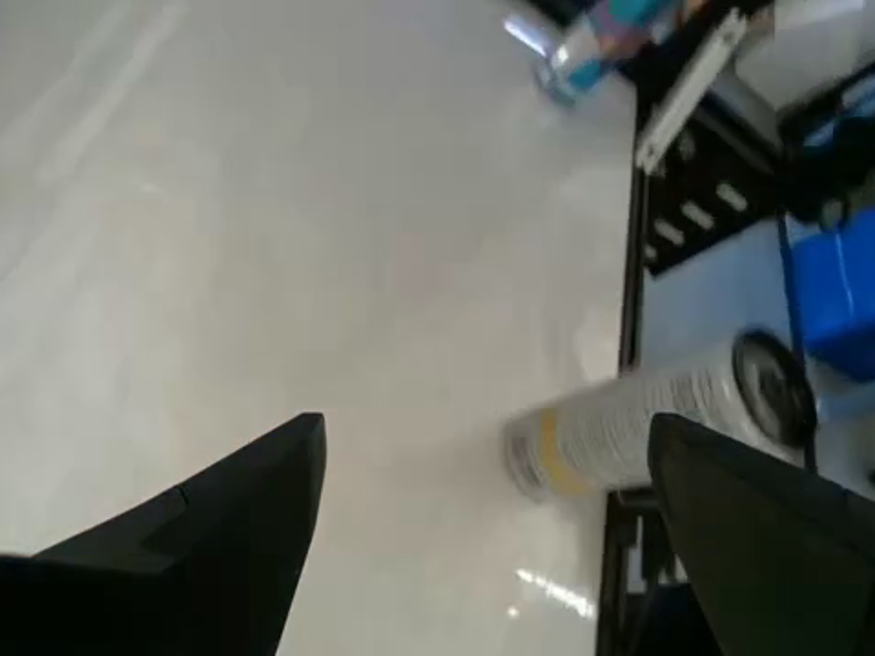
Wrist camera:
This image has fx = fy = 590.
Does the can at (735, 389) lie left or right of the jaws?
right

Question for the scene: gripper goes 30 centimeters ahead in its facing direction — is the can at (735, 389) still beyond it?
no

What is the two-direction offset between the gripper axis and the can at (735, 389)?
right: 11.3 centimeters / down: 4.7 centimeters

